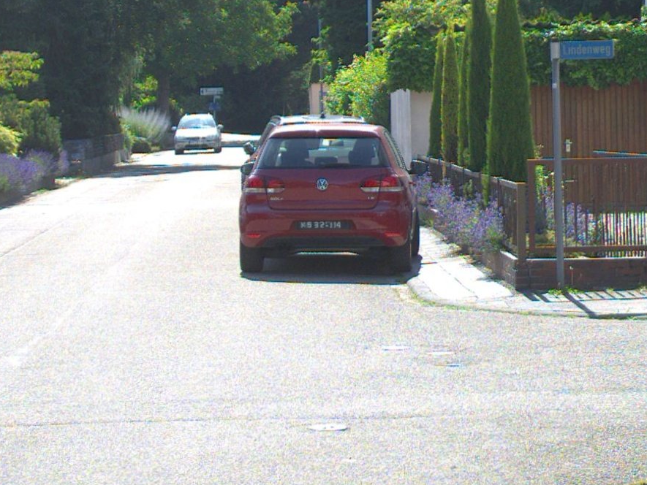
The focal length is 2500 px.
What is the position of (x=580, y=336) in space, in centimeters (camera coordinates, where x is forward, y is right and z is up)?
(1776, 183, -66)

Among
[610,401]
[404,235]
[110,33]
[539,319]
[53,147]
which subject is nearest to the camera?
[610,401]

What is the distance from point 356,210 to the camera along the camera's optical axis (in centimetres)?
2453

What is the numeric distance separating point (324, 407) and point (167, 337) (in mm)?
4653

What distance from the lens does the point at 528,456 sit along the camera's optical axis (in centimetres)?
1131

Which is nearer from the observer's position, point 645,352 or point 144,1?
point 645,352

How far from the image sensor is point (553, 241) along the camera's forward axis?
71.4 ft

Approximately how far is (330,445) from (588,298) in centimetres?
943

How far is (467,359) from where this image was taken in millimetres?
16190

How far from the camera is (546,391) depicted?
14.0m

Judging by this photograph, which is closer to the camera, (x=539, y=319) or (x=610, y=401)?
(x=610, y=401)

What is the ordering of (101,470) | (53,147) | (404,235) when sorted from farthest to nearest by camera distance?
(53,147), (404,235), (101,470)

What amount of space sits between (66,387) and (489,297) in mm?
7292

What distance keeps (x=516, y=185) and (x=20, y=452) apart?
13183mm

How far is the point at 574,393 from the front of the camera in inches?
542

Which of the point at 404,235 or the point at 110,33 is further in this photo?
the point at 110,33

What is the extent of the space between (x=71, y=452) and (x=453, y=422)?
2.03 m

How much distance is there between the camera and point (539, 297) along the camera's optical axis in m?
21.1

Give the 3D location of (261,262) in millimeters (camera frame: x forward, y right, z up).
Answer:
(26443, -655, -213)

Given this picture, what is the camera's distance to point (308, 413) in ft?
43.2

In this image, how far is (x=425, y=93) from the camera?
3896cm

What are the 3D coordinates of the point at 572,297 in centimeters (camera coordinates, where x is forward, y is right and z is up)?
(2098, 208, -46)

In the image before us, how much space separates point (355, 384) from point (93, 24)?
5647 centimetres
